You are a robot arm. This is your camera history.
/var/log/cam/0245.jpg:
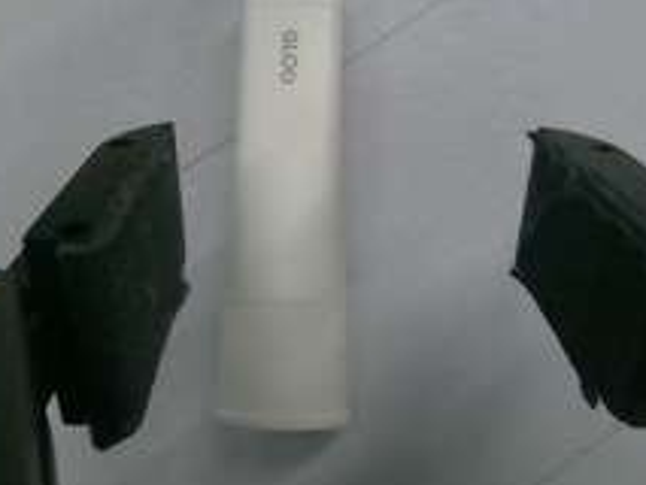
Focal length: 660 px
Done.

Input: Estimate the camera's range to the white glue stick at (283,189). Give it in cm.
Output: 12.1 centimeters
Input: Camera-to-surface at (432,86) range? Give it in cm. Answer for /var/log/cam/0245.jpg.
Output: 14.1 centimeters
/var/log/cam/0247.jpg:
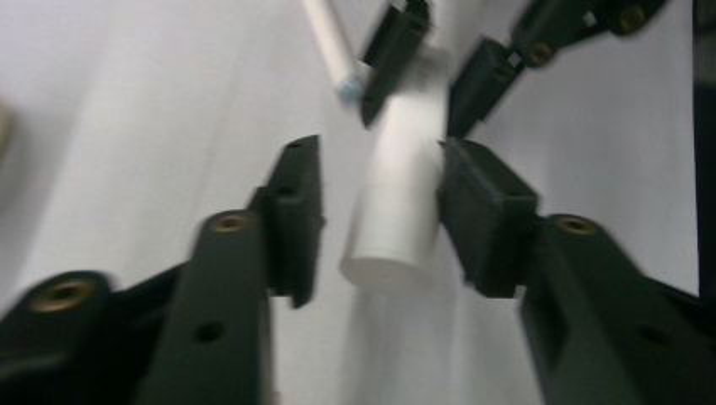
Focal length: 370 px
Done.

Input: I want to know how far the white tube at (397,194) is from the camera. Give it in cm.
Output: 8.6 centimeters
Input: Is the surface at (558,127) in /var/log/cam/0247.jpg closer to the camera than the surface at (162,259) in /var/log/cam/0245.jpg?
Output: no
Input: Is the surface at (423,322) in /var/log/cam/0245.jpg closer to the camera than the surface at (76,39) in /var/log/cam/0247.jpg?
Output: yes
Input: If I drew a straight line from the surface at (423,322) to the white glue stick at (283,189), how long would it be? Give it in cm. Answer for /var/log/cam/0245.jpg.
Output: 4.1 centimeters
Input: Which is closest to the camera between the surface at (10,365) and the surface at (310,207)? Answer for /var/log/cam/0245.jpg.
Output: the surface at (10,365)
